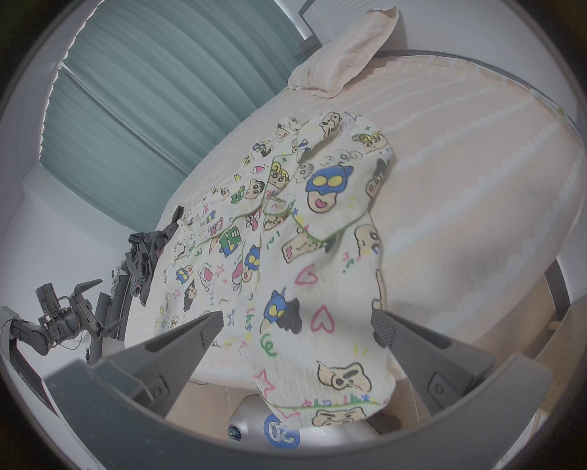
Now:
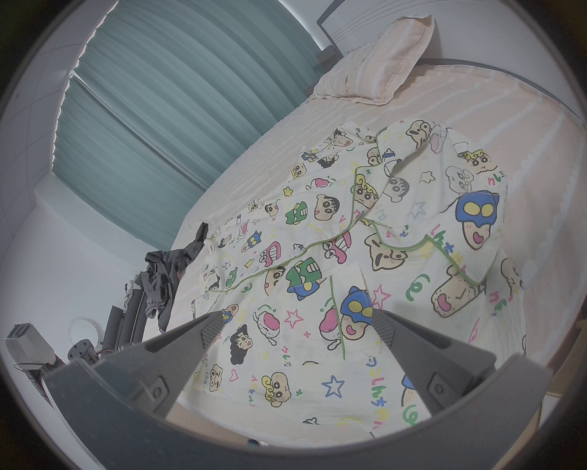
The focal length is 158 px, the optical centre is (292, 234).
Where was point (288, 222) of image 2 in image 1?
[232, 202]
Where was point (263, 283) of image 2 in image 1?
[209, 248]
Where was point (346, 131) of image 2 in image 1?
[284, 124]
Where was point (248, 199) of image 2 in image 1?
[213, 184]
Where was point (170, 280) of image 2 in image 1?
[149, 257]
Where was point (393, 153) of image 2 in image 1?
[306, 143]
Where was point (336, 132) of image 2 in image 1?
[278, 126]
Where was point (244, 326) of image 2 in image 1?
[193, 281]
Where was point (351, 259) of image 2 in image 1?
[258, 227]
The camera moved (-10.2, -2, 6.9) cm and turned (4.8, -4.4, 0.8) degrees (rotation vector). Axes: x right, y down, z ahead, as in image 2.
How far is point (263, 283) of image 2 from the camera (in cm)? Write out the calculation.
Same point in image 1: (209, 248)
Lens distortion: too large to triangulate
Estimated depth ≈ 24.0 cm
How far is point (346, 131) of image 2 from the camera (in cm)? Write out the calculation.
Same point in image 1: (284, 124)
Lens distortion: too large to triangulate
Estimated depth ≈ 26.8 cm
